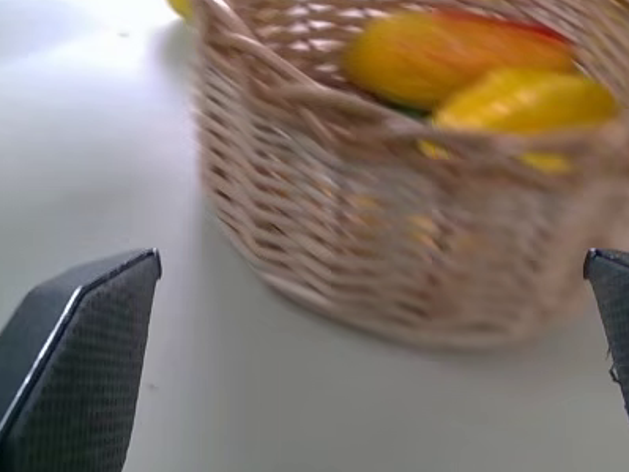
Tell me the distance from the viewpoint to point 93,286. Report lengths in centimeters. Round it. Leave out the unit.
8
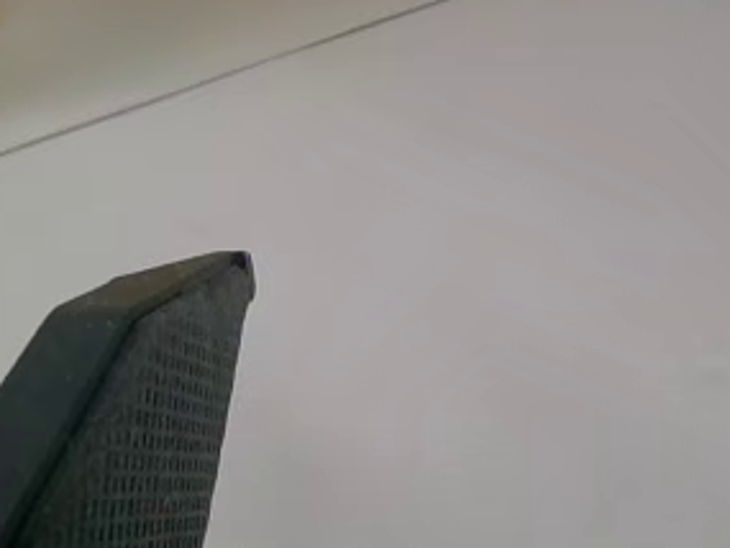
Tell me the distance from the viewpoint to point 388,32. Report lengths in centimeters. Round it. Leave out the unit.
30
